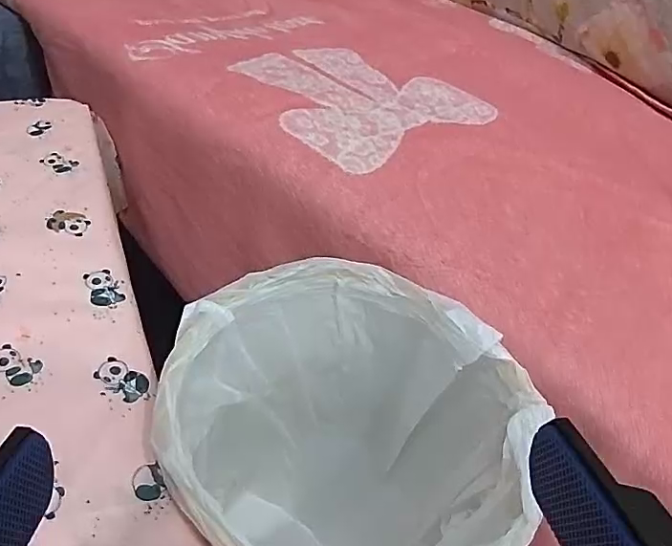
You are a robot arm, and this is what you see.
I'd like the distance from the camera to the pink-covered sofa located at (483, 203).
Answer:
0.506 m
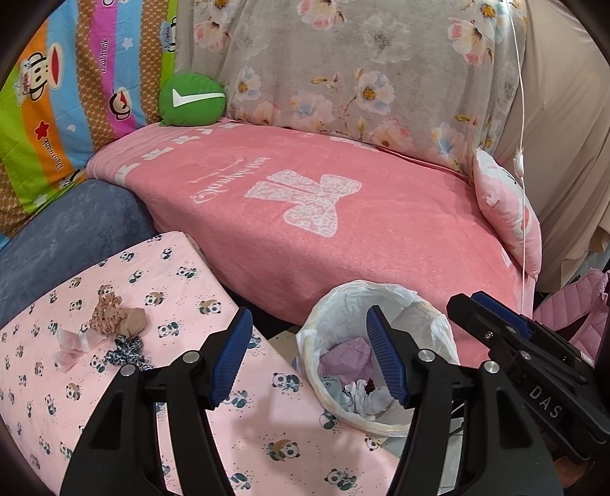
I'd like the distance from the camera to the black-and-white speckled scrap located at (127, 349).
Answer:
0.221 m
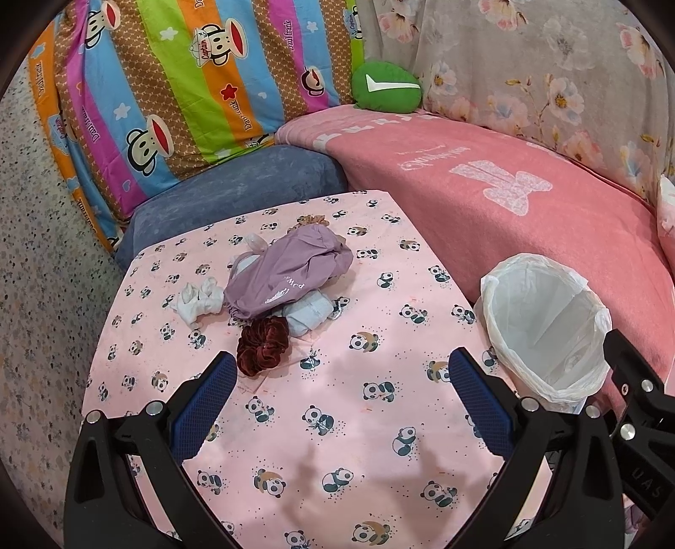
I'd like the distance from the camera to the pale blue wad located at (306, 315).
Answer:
0.302 m
